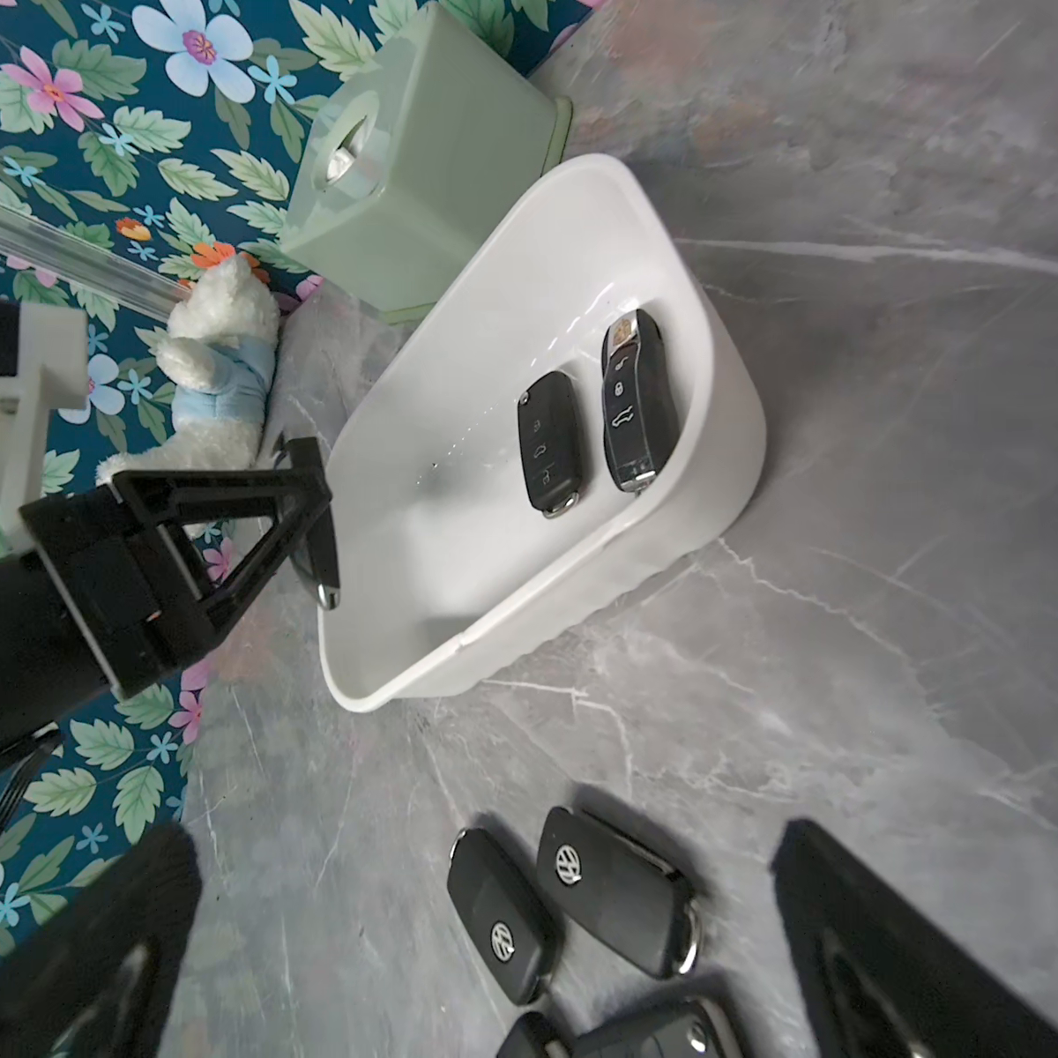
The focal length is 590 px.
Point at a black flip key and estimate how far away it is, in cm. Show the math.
Position in the image: (609, 883)
Edge pixels: (591, 932), (647, 850)
Size in pixels = sqrt((647 - 591)^2 + (932 - 850)^2) = 99 px
True size: about 3.7 cm
Depth = focal length * true size / size in pixels = 590 * 3.7 / 99 = 22.1 cm
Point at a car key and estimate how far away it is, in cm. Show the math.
Position in the image: (638, 413)
Edge pixels: (602, 401), (672, 399)
Size in pixels = sqrt((672 - 602)^2 + (401 - 399)^2) = 70 px
True size: about 2.9 cm
Depth = focal length * true size / size in pixels = 590 * 2.9 / 70 = 24.4 cm
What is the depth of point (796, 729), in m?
0.192
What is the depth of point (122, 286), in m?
0.736
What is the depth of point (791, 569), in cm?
20.4
